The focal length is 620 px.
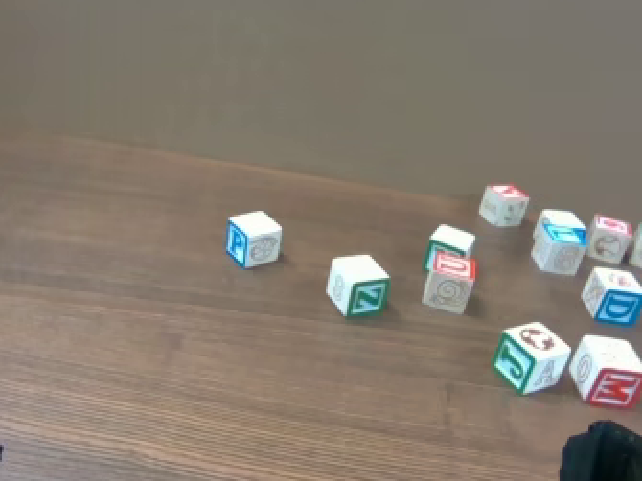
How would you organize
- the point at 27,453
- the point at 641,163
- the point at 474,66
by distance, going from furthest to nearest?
the point at 641,163 > the point at 474,66 > the point at 27,453

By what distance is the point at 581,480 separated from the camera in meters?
0.099

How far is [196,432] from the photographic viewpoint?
31.9 centimetres

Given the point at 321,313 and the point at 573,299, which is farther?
the point at 573,299

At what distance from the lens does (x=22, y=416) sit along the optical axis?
308mm

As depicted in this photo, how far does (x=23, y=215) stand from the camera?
0.472 m

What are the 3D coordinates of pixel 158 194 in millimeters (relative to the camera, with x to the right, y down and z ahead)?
(-142, -40, 535)

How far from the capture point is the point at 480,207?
605 mm

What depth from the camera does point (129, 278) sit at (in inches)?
16.64

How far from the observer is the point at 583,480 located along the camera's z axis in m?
0.099

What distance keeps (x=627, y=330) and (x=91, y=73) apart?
51.9cm

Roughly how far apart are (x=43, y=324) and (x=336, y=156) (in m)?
0.338

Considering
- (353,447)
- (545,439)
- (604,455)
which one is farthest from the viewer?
(545,439)

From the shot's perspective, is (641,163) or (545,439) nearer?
(545,439)

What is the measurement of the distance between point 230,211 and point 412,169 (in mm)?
196

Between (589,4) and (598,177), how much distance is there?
164 mm

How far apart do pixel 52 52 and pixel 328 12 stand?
0.268m

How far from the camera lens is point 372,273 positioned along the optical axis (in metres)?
0.429

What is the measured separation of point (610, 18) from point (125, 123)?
0.456 m

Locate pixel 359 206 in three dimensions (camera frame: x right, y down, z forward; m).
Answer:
(0.034, -0.032, 0.578)

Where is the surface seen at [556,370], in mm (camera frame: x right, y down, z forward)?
(144, 80, 390)

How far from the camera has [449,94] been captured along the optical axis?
0.581 m
